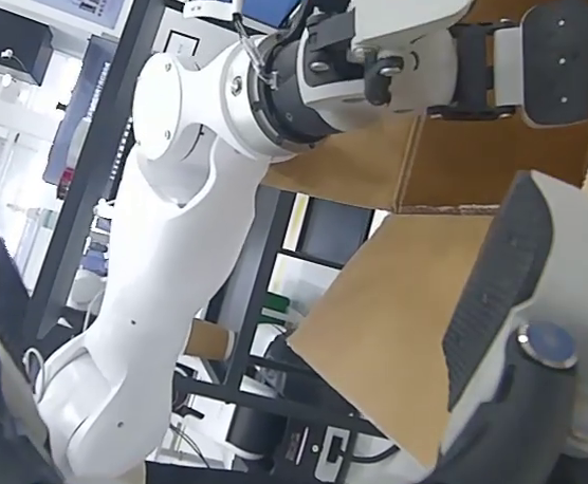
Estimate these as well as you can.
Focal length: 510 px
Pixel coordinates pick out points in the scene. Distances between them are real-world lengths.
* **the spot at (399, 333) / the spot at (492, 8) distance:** 27.7 centimeters
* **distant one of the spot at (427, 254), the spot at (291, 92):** the spot at (427, 254)
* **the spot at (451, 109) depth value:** 25.2 centimeters
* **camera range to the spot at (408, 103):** 23.8 centimeters
